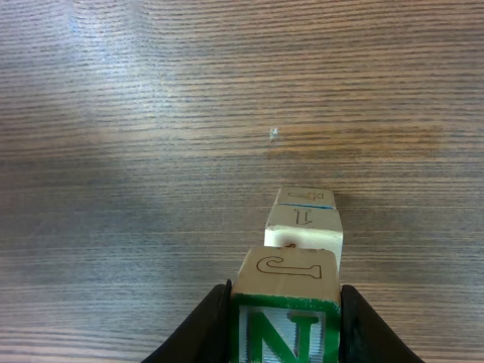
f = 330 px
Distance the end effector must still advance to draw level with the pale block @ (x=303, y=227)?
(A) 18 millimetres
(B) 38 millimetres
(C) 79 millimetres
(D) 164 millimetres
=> B
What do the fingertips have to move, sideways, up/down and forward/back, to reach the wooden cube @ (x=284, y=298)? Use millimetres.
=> 0 millimetres right, 7 millimetres up, 7 millimetres back.
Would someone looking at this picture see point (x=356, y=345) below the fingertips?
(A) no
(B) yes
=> B
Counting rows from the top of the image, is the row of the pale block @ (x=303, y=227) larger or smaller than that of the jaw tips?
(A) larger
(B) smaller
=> B
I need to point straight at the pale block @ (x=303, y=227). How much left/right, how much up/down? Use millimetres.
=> 7 millimetres right, 1 millimetre up.
